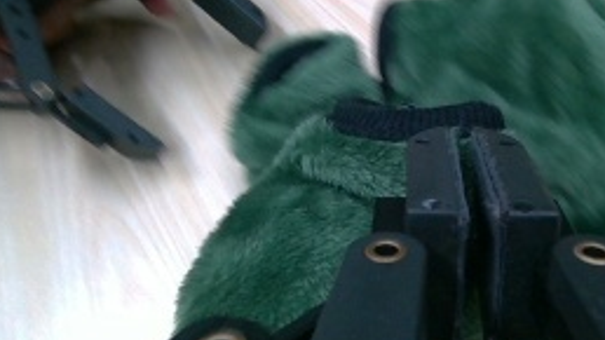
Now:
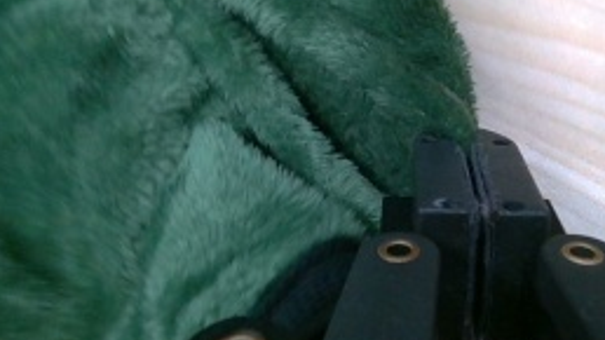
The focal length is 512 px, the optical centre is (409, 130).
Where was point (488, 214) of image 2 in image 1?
on the gripper
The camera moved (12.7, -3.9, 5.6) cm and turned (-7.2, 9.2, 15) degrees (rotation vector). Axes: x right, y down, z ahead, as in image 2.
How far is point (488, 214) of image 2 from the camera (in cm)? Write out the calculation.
Same point in image 1: it moves with the camera, so can't triangulate
Depth by eye ≈ 7.8 cm
